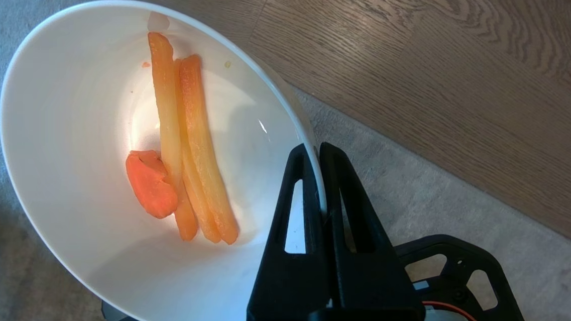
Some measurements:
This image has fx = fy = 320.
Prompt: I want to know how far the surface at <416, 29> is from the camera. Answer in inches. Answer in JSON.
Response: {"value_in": 26.7}

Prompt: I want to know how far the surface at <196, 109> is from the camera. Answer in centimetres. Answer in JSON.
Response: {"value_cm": 13.6}

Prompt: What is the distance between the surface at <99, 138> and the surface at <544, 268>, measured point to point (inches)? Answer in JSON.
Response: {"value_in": 40.1}

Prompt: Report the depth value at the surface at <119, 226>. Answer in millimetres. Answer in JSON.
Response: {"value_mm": 151}

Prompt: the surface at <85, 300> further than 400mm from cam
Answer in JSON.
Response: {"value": true}

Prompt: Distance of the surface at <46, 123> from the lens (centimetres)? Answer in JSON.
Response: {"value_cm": 12.6}

